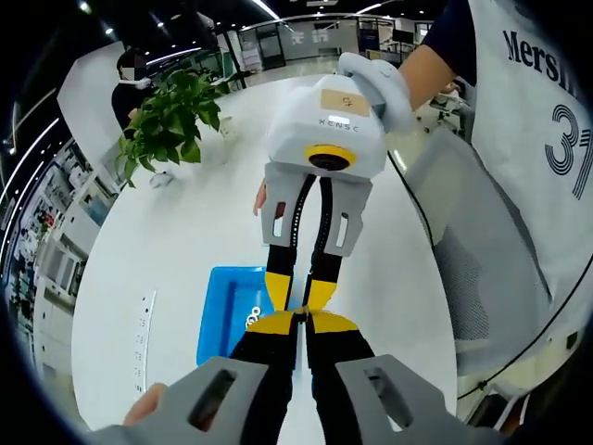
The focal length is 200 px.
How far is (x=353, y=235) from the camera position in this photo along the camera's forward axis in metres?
0.147

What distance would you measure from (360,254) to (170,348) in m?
0.403

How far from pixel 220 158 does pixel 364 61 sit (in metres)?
0.610

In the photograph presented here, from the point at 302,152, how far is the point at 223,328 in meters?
0.299

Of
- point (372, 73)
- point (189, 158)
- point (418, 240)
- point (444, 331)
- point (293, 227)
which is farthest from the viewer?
point (189, 158)

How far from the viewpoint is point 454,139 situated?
25.7 centimetres

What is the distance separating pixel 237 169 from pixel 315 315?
51.9 centimetres

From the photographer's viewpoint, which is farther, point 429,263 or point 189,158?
point 189,158

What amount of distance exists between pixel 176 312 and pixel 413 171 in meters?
0.582

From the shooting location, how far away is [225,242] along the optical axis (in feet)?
1.256

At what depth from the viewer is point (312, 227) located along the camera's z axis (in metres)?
0.369

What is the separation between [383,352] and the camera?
0.710ft

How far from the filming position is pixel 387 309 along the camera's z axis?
0.255 meters

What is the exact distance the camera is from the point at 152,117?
1.170 ft

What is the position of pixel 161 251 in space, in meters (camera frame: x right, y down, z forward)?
(-0.346, 0.072, 0.398)

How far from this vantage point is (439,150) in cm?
29.7

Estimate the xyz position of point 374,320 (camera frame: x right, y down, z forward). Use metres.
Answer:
(0.112, 0.145, 0.250)

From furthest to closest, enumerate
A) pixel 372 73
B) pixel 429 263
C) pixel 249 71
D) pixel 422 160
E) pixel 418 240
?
1. pixel 249 71
2. pixel 422 160
3. pixel 418 240
4. pixel 429 263
5. pixel 372 73

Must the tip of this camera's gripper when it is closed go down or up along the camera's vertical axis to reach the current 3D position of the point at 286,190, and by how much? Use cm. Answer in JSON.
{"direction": "up", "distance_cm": 8.3}

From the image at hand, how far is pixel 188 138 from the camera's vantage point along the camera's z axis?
1.430 feet

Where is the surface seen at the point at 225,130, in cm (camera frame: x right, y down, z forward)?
(-27.4, -34.5, 63.1)

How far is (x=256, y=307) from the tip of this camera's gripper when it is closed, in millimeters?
201

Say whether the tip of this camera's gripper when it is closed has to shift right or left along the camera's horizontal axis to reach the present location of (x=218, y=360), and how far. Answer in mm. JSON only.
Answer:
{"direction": "left", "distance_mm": 33}

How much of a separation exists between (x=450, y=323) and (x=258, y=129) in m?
0.813

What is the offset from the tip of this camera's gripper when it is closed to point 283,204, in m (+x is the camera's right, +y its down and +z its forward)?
(-0.016, -0.073, 0.035)

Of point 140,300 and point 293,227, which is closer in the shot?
point 293,227

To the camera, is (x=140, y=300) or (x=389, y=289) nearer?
(x=389, y=289)
